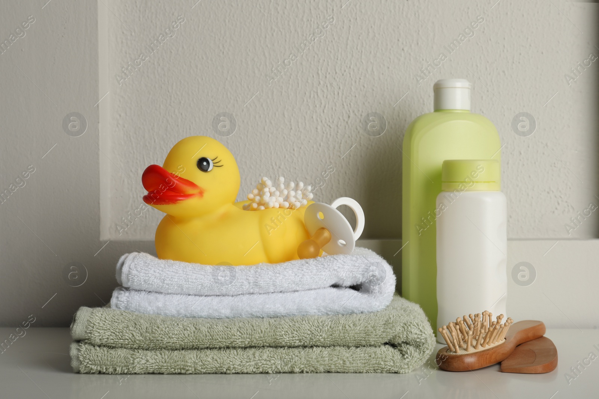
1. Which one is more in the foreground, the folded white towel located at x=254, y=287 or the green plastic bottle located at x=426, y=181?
The folded white towel.
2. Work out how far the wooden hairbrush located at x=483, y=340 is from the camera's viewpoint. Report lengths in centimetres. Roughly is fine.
53 centimetres.
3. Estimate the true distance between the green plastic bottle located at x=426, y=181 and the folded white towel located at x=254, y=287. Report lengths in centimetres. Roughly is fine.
20 centimetres.
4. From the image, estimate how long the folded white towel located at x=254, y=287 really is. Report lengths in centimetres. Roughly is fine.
21 centimetres.
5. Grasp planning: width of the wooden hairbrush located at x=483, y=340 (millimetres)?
40 millimetres.
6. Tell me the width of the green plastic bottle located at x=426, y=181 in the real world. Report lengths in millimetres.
89 millimetres.
